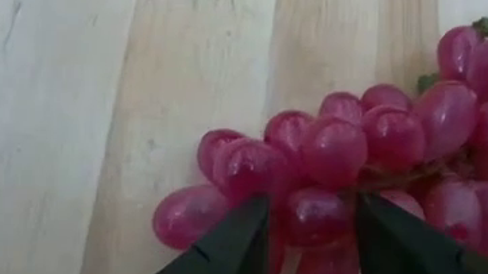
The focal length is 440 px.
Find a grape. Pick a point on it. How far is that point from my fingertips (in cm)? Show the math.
Where the fingertips would meet: at (316, 207), depth: about 11.0 cm
Grape: at (316, 217), depth: about 10.5 cm
Ahead = object depth - fingertip depth = 10.5 - 11.0 = -0.5 cm
Right of the fingertips: about -0.1 cm
Down from the fingertips: about 0.2 cm
Total distance = sqrt(ahead^2 + right^2 + down^2) = sqrt((-0.5)^2 + (-0.1)^2 + 0.2^2) = 0.5 cm
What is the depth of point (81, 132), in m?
0.12
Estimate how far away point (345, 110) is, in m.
0.14
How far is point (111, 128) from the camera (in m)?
0.12
